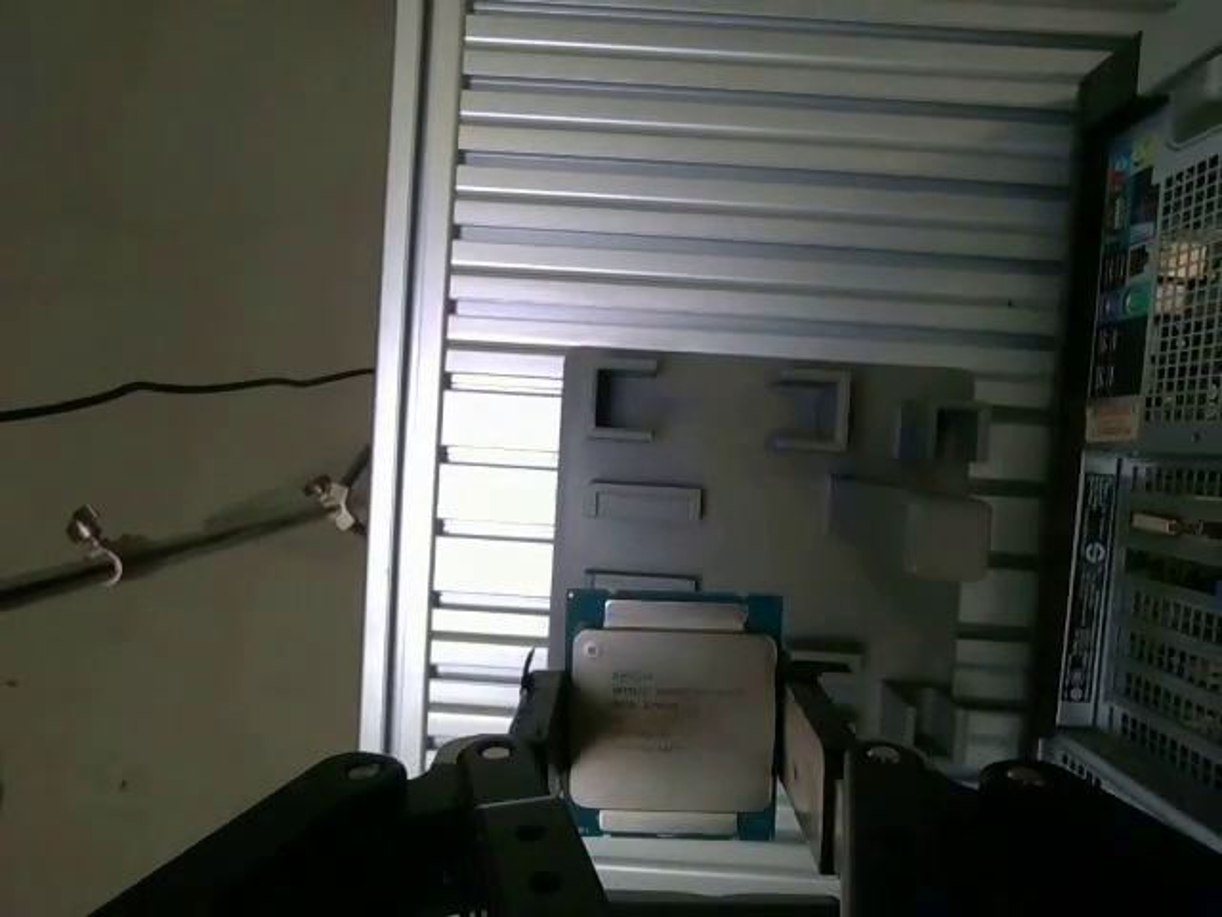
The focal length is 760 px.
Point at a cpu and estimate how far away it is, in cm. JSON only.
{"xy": [674, 715], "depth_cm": 15.6}
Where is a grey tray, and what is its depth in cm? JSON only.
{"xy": [764, 478], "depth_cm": 39.9}
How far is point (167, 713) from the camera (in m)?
1.266
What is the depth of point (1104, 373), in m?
0.369
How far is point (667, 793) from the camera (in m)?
0.156
